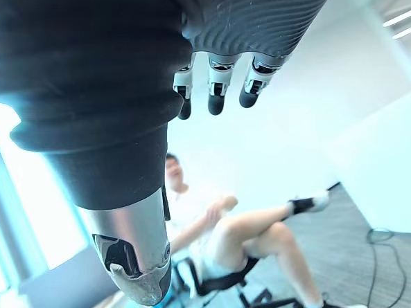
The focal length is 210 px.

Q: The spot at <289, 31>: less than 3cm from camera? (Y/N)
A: N
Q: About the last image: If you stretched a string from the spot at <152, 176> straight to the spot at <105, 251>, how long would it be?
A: roughly 3.6cm
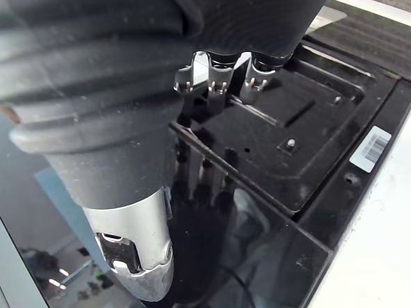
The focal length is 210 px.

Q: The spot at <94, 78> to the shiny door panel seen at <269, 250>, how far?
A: roughly 10.6cm
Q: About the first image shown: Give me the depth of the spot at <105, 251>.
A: roughly 7.6cm
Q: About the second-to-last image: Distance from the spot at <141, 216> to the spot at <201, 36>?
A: roughly 6.9cm
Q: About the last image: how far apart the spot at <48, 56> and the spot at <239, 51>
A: roughly 5.3cm
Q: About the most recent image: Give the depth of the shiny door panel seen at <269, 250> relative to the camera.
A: roughly 10.6cm
